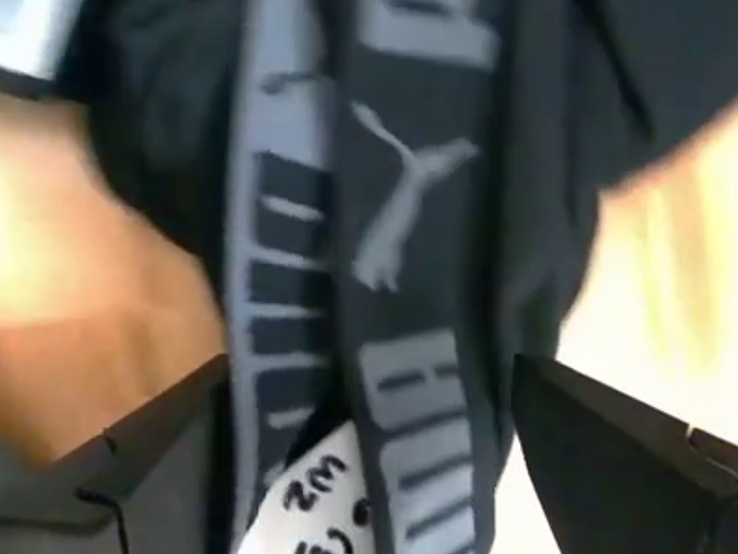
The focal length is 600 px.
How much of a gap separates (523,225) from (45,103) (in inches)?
3.50

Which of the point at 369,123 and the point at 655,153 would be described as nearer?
the point at 369,123

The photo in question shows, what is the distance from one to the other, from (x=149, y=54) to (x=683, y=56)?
107 millimetres

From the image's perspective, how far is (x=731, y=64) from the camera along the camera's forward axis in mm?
132

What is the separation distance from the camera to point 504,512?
5.25 inches

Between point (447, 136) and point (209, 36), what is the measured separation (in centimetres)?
4.4

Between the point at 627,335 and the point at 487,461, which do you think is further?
the point at 627,335

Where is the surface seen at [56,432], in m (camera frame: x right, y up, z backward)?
(-0.059, -0.030, -0.110)

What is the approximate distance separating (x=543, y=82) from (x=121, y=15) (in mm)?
75

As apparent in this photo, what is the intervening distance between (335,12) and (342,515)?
0.268 feet

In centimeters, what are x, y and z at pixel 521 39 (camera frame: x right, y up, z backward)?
(2.7, 4.3, -11.0)

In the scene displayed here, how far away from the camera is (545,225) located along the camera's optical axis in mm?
112

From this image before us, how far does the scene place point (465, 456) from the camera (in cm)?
10.6

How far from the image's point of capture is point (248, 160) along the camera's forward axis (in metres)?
0.092

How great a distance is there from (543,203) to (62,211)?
0.290 ft

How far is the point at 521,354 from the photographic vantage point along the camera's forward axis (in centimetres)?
10.7

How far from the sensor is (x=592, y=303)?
0.133m

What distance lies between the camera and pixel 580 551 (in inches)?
3.33

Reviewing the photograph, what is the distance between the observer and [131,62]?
0.322 ft

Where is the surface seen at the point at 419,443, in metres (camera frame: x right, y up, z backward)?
(0.008, -0.028, -0.101)

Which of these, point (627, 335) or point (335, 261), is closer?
point (335, 261)
